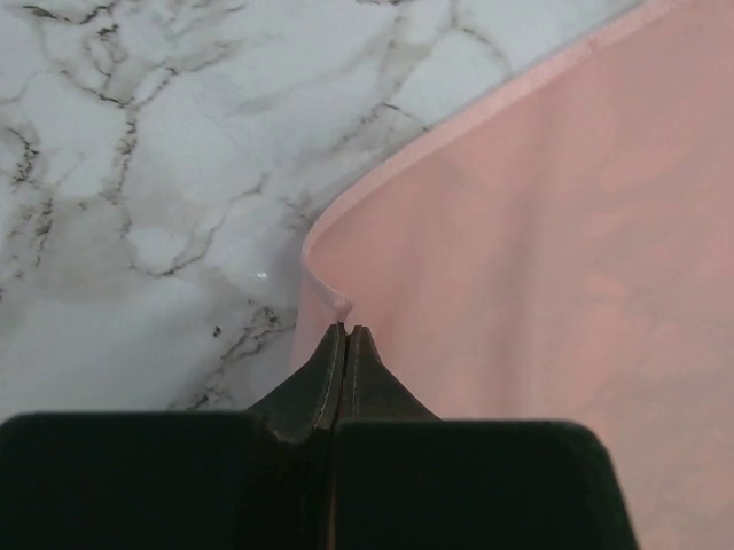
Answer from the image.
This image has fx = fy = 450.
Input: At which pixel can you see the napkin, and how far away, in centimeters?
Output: [539, 253], 19cm
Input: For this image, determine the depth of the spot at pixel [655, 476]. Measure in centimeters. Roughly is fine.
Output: 20cm
